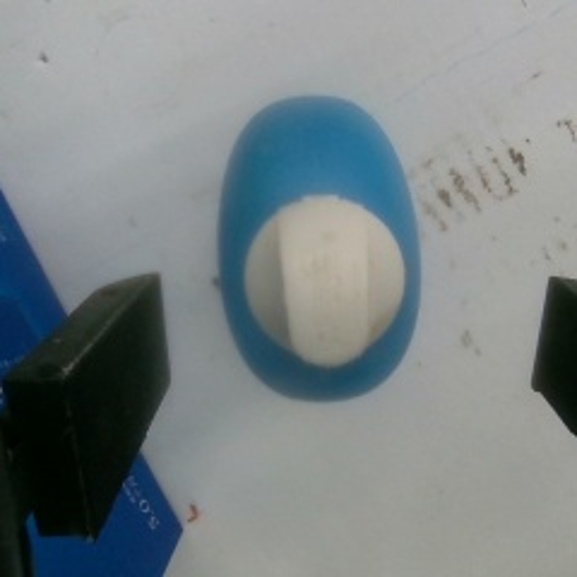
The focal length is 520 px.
- How far should the jaws open to grab the white cap in millimetres? Roughly is fine. Number only.
= 32
- Determine the distance from the blue bottle at column 320, row 246 to the white cap at column 328, row 280. Answer in millimetres. Roughly is fine. Number only.
= 7
